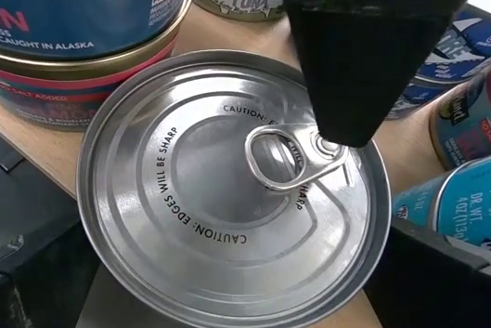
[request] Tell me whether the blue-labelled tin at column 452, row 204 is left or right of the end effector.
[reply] right
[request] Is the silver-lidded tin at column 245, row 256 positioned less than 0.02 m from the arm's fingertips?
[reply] no
